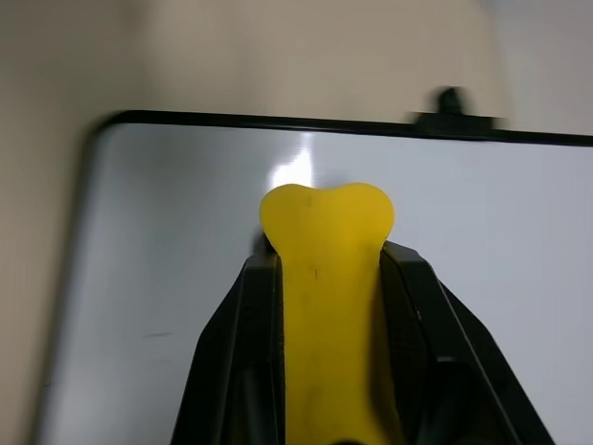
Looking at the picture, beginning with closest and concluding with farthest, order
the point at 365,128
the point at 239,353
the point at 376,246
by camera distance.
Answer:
1. the point at 239,353
2. the point at 376,246
3. the point at 365,128

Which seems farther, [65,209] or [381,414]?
[65,209]

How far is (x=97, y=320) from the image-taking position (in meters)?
0.105

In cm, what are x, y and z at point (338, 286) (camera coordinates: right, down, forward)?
(1.0, 1.5, 9.0)

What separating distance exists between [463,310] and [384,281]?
0.86 inches

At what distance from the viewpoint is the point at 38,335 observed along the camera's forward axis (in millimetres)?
105

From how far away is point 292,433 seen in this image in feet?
0.253

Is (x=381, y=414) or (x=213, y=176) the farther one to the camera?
(x=213, y=176)

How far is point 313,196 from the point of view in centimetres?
9.7

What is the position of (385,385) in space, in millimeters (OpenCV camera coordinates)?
(20, 36, 84)

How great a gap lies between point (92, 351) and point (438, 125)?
0.443 feet

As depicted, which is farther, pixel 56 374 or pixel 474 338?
pixel 56 374

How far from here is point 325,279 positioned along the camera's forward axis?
90mm

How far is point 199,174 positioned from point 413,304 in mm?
79

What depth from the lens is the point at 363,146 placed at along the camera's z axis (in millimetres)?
135

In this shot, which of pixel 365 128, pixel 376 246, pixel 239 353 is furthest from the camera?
pixel 365 128

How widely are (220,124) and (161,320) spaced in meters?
0.067

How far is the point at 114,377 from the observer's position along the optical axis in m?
0.101

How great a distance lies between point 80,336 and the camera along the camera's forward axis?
103 millimetres

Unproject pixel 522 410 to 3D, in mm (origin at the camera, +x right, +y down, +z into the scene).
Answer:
(35, 29, 58)

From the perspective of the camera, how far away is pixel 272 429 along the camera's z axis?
6.3 centimetres
